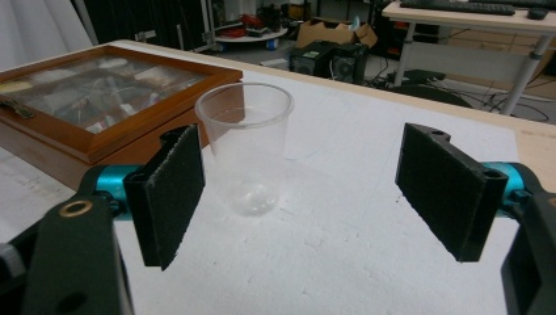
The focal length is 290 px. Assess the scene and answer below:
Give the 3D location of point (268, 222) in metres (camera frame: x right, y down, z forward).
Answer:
(-0.008, 0.054, 0.234)

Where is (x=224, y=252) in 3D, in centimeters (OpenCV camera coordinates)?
(-3.9, 7.1, 21.1)

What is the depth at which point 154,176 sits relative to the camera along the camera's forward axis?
7.7 cm

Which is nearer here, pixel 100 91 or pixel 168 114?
pixel 168 114

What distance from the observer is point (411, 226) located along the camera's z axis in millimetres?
231

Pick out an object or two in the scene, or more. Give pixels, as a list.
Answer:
- clear plastic cup (244,146)

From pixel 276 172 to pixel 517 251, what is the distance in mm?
164

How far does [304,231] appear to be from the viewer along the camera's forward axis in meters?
0.226

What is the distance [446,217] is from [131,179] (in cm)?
8.9

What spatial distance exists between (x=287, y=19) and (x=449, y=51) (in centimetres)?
209.0

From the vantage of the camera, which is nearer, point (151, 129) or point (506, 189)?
point (506, 189)

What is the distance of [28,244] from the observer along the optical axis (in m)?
0.066

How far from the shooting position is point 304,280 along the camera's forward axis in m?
0.193

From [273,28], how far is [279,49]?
0.881ft

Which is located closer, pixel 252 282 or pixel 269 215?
pixel 252 282

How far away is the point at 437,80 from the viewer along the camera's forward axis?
2.248m

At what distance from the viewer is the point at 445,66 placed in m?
1.593

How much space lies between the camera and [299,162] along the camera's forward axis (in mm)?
298
